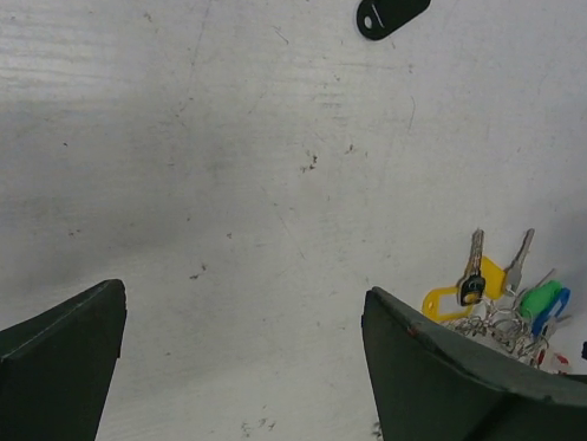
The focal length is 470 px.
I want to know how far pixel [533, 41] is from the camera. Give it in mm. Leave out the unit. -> 313
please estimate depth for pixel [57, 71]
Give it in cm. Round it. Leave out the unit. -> 17
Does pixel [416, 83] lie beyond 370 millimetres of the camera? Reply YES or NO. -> NO
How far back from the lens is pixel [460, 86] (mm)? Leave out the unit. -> 287
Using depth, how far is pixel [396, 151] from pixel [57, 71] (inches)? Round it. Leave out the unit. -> 7
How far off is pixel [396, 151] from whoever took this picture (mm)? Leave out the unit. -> 271
